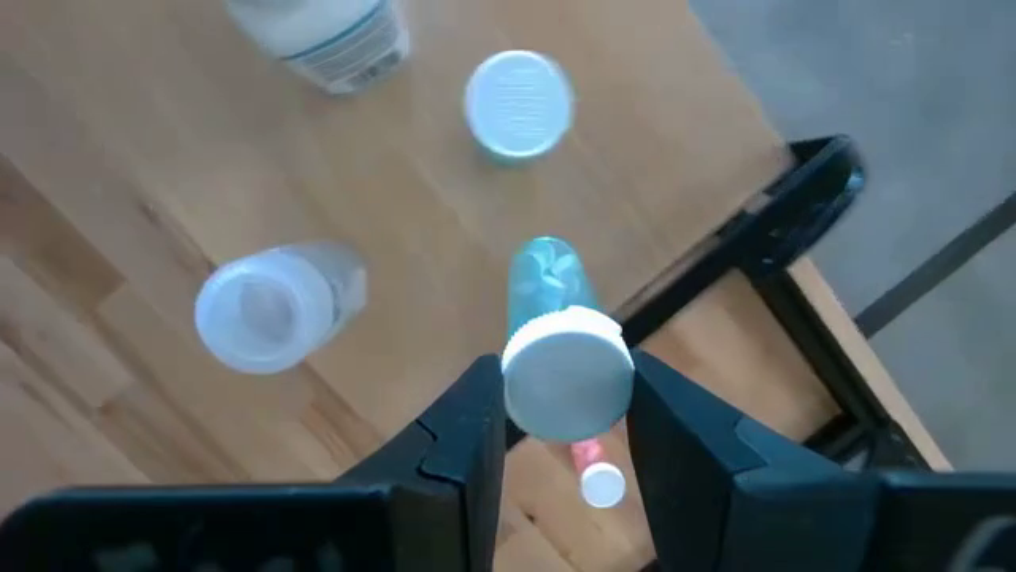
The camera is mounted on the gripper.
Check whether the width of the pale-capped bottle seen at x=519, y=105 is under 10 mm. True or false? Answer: false
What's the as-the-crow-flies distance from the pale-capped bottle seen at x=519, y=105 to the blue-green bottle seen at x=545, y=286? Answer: approx. 48 mm
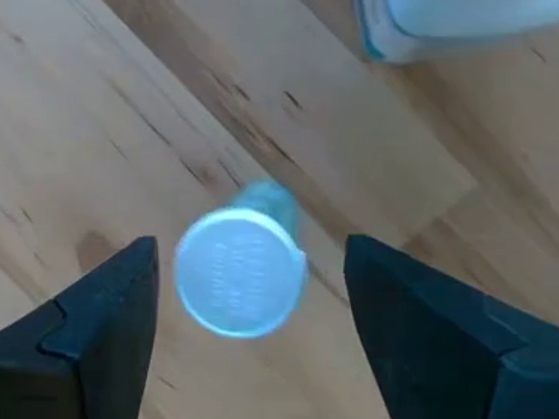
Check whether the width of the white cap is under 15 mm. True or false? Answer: false
